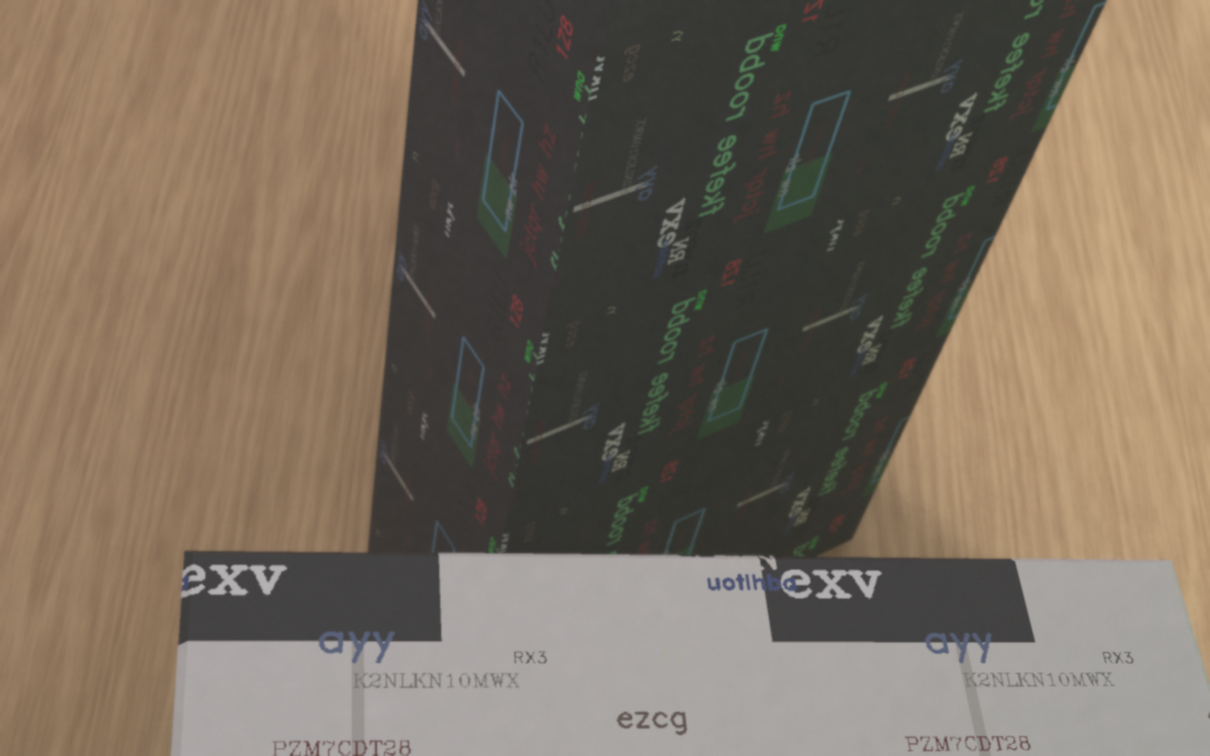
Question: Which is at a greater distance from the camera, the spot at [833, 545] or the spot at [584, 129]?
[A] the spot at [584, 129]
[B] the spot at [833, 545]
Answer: B

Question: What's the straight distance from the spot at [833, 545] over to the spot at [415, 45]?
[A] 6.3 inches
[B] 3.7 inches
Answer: A

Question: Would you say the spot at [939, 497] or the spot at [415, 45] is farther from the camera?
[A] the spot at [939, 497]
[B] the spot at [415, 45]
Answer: A

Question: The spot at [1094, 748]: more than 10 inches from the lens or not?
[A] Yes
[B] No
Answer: B

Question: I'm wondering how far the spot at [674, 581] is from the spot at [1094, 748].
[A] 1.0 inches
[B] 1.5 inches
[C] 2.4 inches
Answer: B

